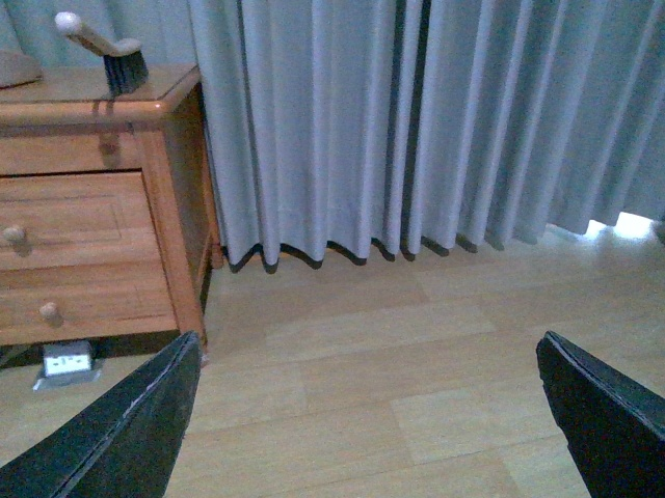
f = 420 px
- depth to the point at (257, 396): 30.9 in
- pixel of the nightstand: (95, 239)
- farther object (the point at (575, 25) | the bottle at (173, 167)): not in the image
